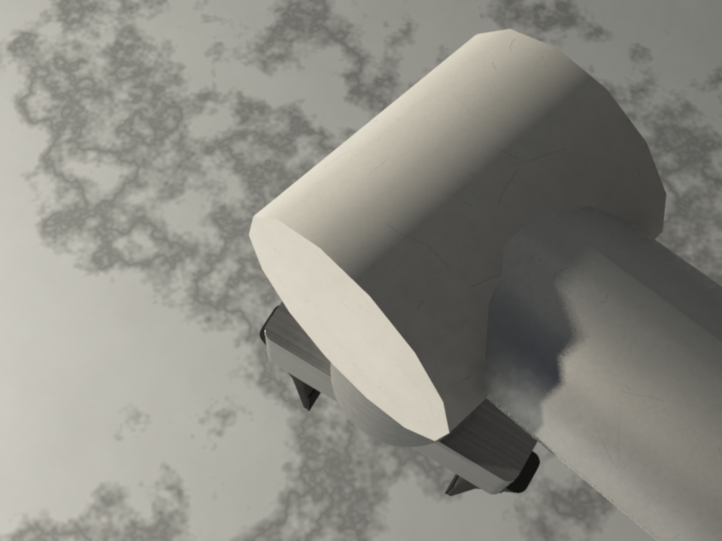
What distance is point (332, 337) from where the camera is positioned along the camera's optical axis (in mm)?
256

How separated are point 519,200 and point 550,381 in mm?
34

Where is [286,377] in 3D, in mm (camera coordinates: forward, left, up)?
(740, 46, -65)

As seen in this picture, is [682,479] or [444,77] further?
[444,77]

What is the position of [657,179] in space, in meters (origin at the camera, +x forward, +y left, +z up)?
(0.240, -0.059, 0.018)

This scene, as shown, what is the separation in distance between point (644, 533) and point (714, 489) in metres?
0.52

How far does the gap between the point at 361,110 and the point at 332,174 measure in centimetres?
59.4

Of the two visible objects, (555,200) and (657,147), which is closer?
(555,200)

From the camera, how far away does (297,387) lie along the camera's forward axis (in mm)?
467

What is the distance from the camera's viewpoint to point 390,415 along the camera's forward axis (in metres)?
0.26

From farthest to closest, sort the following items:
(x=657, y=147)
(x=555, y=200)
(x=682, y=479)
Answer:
(x=657, y=147)
(x=555, y=200)
(x=682, y=479)

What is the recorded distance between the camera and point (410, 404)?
0.799 feet

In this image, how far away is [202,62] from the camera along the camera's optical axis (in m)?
0.84

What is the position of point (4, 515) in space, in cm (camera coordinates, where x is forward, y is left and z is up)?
(70.5, 20.8, -14.3)

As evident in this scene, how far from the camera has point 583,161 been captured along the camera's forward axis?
0.23 m

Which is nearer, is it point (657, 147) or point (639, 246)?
point (639, 246)

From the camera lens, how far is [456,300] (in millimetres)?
221

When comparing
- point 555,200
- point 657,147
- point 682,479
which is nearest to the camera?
point 682,479

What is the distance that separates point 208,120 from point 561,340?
626 mm

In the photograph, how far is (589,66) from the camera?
0.83 m

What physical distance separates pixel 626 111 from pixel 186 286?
0.32 metres

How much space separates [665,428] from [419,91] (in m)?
0.09

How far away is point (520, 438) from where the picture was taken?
0.37 metres
